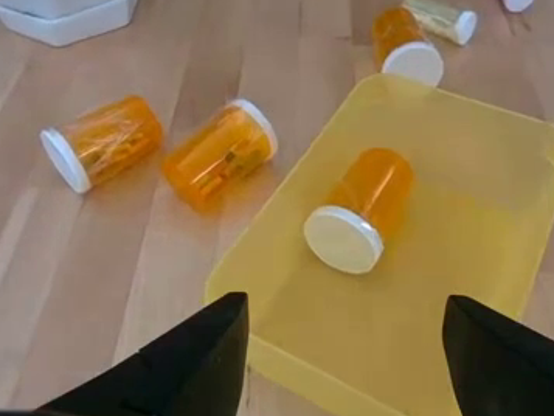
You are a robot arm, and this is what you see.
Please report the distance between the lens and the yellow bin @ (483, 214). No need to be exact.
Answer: 32 cm
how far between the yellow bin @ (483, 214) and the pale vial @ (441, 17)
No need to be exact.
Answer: 21 cm
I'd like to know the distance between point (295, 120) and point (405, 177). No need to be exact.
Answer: 12 cm
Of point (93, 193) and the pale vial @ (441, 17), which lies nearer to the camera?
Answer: point (93, 193)
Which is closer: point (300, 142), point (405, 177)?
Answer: point (405, 177)
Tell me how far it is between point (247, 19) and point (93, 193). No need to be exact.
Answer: 23 cm
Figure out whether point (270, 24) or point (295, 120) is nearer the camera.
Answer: point (295, 120)
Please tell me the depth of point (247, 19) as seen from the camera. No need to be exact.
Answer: 48 cm
